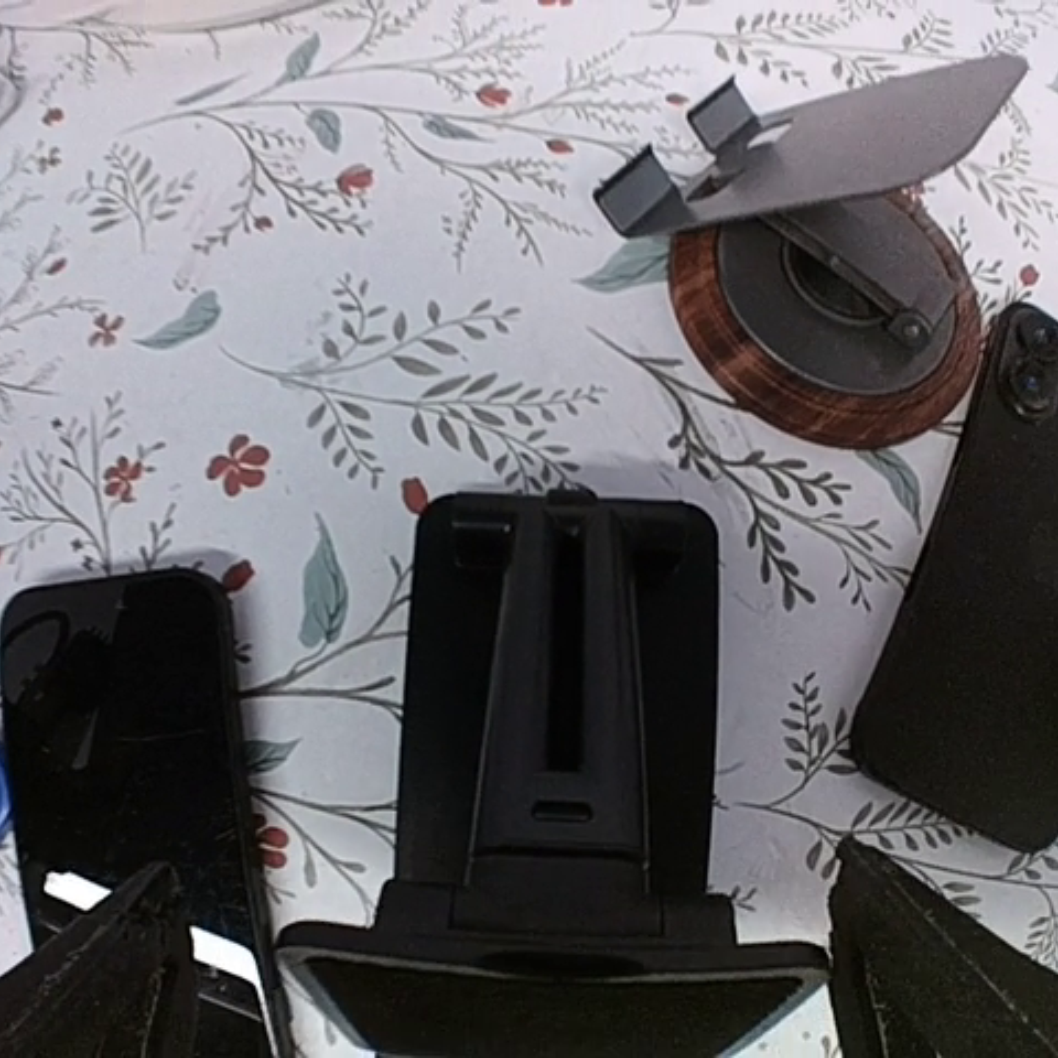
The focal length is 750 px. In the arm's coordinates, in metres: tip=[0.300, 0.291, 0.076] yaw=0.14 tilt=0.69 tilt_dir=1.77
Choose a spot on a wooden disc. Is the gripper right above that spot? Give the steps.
Wooden disc: at (818, 287)
Going straight down, the gripper lands at: (510, 908)
Error right in the image ≈ 0.080 m
Error up in the image ≈ 0.128 m
Image right, in the arm's axes = (cos(yaw), sin(yaw)) = (cos(0.14), sin(0.14)) = (0.990, 0.140)
Image up, in the arm's axes = (-sin(yaw), cos(yaw)) = (-0.140, 0.990)
Move = error right * image right + error up * image up = 0.080 * (0.990, 0.140) + 0.128 * (-0.140, 0.990) = (0.061, 0.138) m
Target = tip + move = (0.300, 0.291) + (0.061, 0.138) = (0.361, 0.429) m
Length of the move = sqrt(0.061^2 + 0.138^2) = 0.151 m
Lined up (within 0.02 m)? 0.151 >= 0.02, so no
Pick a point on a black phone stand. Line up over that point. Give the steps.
Black phone stand: at (554, 682)
Going straight down, the gripper lands at: (510, 908)
Error right in the image ≈ 0.007 m
Error up in the image ≈ 0.032 m
Image right, in the arm's axes = (cos(yaw), sin(yaw)) = (cos(0.14), sin(0.14)) = (0.990, 0.140)
Image up, in the arm's axes = (-sin(yaw), cos(yaw)) = (-0.140, 0.990)
Move = error right * image right + error up * image up = 0.007 * (0.990, 0.140) + 0.032 * (-0.140, 0.990) = (0.002, 0.033) m
Target = tip + move = (0.300, 0.291) + (0.002, 0.033) = (0.302, 0.324) m
Length of the move = sqrt(0.002^2 + 0.033^2) = 0.033 m
Lined up already (within 0.02 m)? 0.033 >= 0.02, so no
